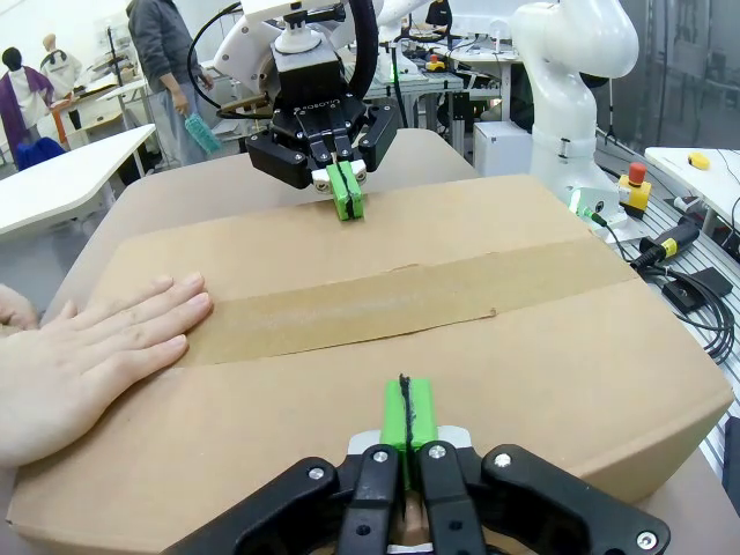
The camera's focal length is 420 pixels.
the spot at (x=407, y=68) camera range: 197.1 centimeters
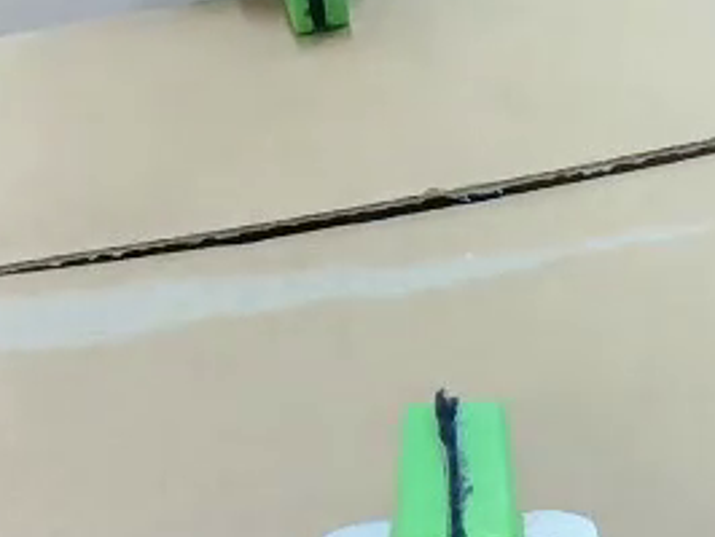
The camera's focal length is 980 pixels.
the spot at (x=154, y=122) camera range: 25.7 centimeters
